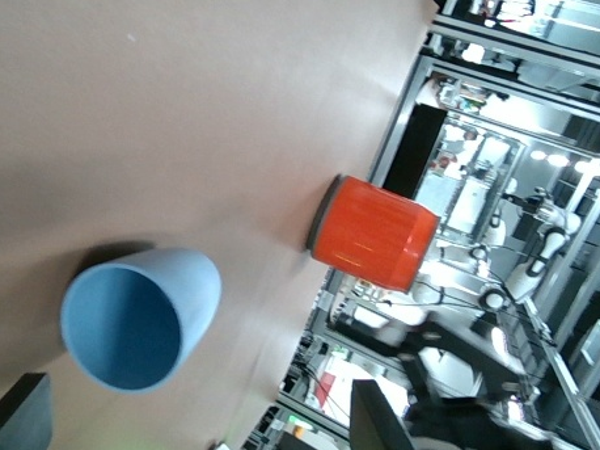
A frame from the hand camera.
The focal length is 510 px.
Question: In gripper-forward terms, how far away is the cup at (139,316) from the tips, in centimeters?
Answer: roughly 19.3 cm

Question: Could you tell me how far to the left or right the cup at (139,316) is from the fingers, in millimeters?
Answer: left by 56 mm

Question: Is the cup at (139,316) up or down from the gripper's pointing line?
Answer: down

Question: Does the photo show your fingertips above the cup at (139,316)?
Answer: no

